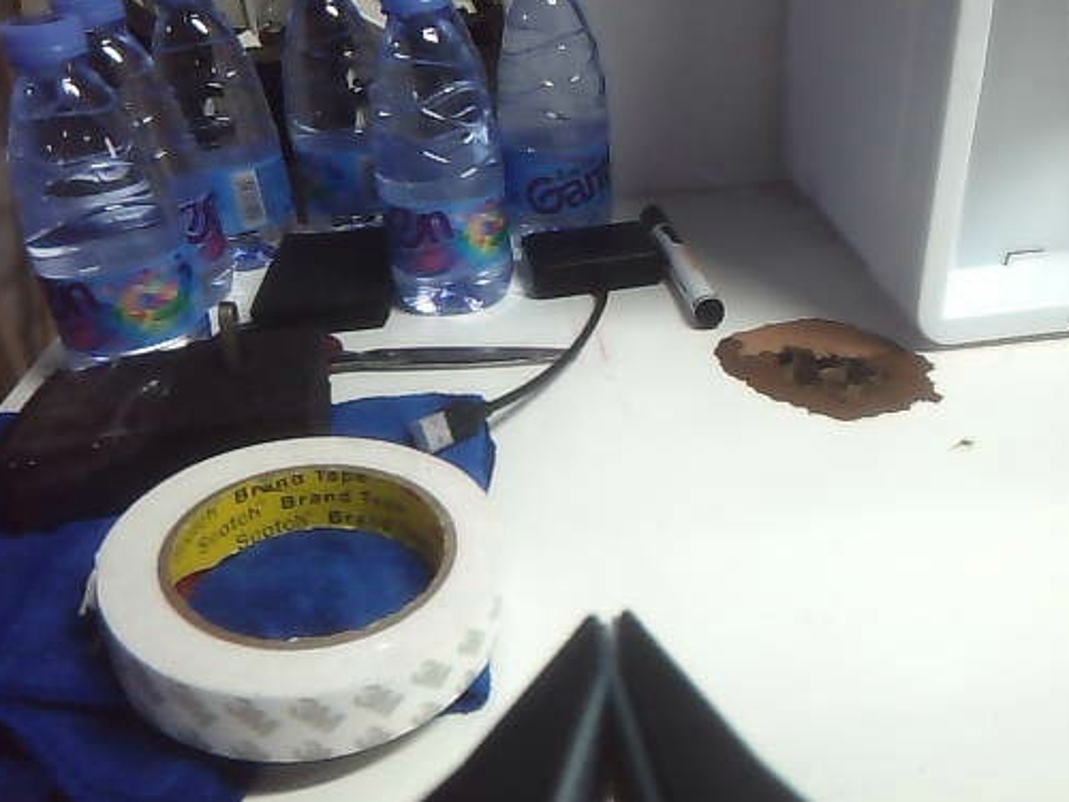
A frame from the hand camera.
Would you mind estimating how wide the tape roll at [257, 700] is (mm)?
About 118 mm

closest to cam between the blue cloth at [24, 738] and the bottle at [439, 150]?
The blue cloth

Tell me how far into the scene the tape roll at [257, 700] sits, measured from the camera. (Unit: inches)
About 10.8 in

